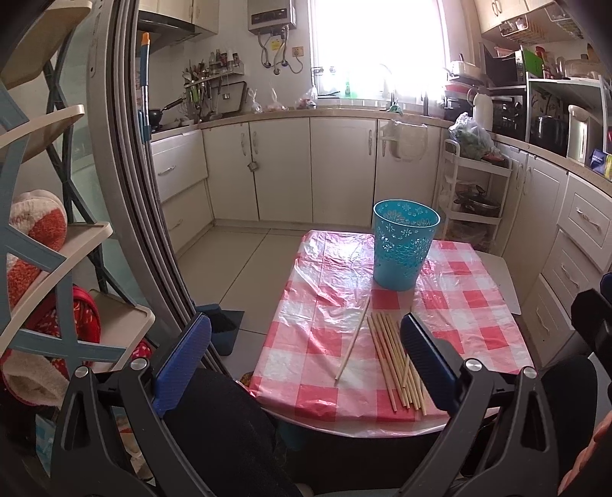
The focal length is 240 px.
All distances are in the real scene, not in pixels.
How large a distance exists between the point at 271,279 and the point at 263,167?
2.249ft

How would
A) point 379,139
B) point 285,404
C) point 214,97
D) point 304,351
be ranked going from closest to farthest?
1. point 285,404
2. point 304,351
3. point 379,139
4. point 214,97

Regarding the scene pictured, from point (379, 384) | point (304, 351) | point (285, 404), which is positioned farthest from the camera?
point (304, 351)

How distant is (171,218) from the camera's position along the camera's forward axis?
3.948 feet

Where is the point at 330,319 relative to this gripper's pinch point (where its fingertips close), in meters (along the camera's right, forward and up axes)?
(0.047, 0.280, -0.093)

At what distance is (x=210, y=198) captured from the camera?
157.0 cm

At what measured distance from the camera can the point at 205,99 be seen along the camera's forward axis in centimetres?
151.9

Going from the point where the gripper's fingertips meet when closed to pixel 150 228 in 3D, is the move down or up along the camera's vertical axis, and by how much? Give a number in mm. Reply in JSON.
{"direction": "up", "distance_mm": 71}

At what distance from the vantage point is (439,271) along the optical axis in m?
0.50

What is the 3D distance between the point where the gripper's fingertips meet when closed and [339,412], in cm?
22.6

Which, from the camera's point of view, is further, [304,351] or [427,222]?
[427,222]

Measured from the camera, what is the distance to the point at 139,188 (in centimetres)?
32.5

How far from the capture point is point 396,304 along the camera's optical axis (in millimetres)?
431

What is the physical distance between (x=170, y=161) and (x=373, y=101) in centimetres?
148.1

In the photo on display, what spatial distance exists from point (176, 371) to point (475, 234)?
1.46 meters

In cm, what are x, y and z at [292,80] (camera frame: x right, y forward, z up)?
(-8.8, 147.4, 129.0)

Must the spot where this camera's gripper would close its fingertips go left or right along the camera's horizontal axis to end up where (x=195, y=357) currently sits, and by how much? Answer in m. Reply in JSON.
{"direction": "left", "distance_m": 0.048}

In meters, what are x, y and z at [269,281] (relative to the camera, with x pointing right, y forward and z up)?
(-0.177, 1.172, -0.168)

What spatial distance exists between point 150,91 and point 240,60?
775mm

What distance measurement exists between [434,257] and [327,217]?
3.174ft

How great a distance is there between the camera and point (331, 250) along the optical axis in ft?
1.96

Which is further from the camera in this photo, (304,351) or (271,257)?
(271,257)

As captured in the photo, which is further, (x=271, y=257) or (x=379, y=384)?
(x=271, y=257)

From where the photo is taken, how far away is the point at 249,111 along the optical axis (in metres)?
1.54

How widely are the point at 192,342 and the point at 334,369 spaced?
28.6cm

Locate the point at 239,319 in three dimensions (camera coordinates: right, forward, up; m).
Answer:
(-0.278, 0.949, -0.305)

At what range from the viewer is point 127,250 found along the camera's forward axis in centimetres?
35.7
